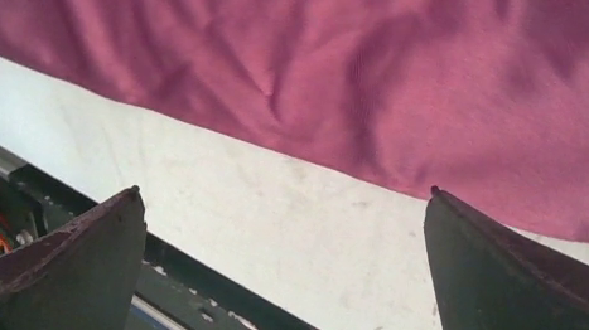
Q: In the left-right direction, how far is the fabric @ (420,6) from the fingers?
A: Estimate: 5.0 centimetres right.
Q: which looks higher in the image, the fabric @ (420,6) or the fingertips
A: The fabric @ (420,6) is higher in the image.
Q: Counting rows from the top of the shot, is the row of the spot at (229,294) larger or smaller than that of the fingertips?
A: The row number is larger for the spot at (229,294).
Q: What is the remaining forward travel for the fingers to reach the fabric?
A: 8.2 centimetres along the approach axis.
